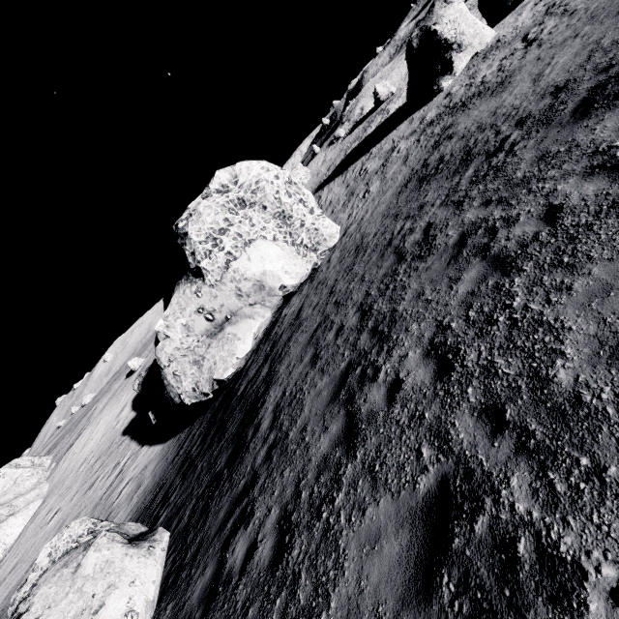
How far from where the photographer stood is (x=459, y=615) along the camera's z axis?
8.99 ft

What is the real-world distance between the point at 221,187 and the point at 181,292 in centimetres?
587

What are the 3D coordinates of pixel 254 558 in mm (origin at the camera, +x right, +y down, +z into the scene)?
(-990, 4514, 5609)

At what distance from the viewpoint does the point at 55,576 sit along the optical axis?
7.93 m

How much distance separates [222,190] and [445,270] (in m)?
12.3

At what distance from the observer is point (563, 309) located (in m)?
3.98

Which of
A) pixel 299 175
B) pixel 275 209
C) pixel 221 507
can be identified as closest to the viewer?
pixel 221 507

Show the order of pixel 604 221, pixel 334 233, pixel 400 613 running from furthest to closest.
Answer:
pixel 334 233 → pixel 604 221 → pixel 400 613

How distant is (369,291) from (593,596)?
795cm

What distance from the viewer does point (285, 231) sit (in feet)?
52.8

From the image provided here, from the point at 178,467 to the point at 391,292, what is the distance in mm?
14337

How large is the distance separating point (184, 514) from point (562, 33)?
22346 mm

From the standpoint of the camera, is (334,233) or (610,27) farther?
(334,233)

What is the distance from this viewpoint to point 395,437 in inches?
189

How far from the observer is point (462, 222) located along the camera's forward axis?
7828 mm

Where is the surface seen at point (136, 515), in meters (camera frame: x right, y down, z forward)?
(-9.31, 11.13, 16.69)

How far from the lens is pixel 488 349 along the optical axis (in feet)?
14.8

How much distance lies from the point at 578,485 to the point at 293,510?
448 centimetres

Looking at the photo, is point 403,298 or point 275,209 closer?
point 403,298

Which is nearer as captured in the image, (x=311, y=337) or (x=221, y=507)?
(x=221, y=507)

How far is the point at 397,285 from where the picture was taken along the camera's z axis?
8.45 m

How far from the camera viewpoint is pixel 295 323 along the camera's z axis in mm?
14555

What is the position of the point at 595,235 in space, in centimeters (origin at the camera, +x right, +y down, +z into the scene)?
(403, -104, 436)
